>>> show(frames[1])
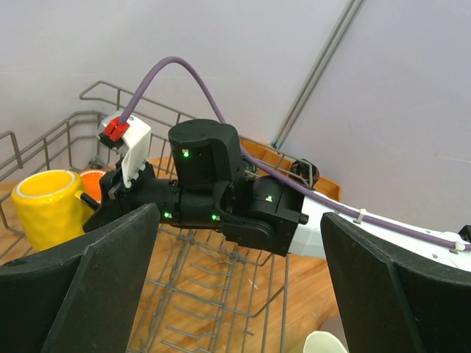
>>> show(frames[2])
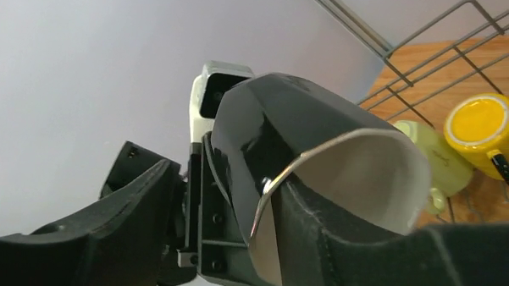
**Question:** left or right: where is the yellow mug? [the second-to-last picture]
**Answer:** Left.

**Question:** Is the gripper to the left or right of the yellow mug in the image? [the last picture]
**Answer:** Left.

